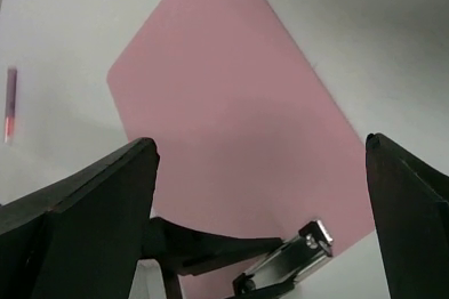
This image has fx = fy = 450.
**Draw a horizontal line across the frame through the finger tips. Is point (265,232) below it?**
Yes.

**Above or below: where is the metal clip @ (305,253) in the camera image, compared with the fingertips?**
In the camera image, the metal clip @ (305,253) is below the fingertips.

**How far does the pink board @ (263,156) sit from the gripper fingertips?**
About 21.8 centimeters straight-line.

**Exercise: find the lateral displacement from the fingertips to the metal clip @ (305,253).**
Something like 2.6 centimeters to the right.

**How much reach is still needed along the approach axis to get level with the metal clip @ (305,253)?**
Around 3.3 centimeters forward.

